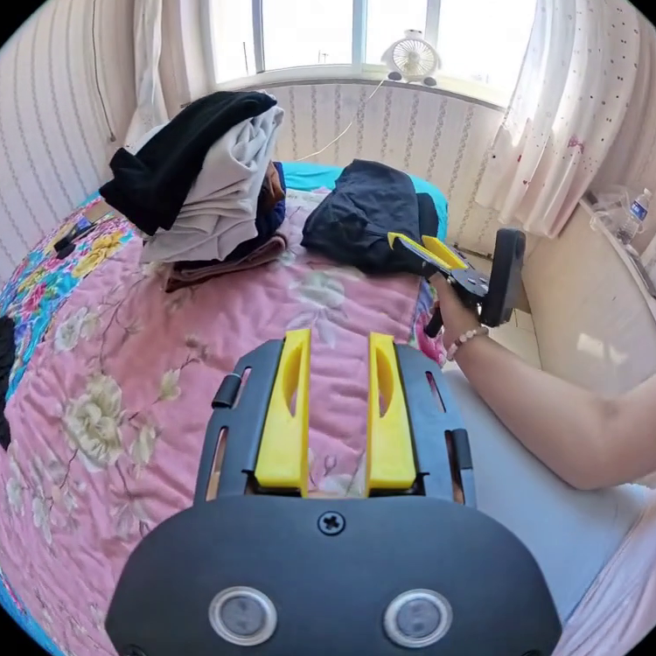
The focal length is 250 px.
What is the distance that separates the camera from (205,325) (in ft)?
1.32

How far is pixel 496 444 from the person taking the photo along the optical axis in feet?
0.80

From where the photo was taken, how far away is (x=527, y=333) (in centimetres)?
110.1

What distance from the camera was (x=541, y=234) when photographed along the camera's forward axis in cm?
98.2

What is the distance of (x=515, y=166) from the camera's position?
2.847 ft

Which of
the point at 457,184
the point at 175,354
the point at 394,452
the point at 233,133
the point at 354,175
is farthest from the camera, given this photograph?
the point at 457,184

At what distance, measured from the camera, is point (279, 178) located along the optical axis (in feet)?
1.53

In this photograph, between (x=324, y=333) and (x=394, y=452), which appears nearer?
(x=394, y=452)

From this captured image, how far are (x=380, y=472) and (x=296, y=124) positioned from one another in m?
1.63

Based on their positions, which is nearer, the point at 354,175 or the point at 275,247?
the point at 275,247

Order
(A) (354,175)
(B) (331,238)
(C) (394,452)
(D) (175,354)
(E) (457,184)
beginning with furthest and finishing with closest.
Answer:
1. (E) (457,184)
2. (A) (354,175)
3. (B) (331,238)
4. (D) (175,354)
5. (C) (394,452)

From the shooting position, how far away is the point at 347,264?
0.47m

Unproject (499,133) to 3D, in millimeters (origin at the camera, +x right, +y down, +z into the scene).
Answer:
(823, -963, 790)

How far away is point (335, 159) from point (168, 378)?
4.747 ft

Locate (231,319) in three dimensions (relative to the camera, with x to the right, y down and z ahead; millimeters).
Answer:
(-166, -15, 406)

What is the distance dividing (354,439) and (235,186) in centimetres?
39.5

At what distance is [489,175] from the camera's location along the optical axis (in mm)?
978

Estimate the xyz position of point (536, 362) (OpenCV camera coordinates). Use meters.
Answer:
(1.096, 0.179, 1.002)

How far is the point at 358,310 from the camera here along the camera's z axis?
0.41 m

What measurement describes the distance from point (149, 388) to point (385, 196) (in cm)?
62.9

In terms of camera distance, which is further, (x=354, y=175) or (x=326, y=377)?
(x=354, y=175)

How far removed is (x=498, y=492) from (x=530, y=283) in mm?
1558

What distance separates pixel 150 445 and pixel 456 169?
1.63 m
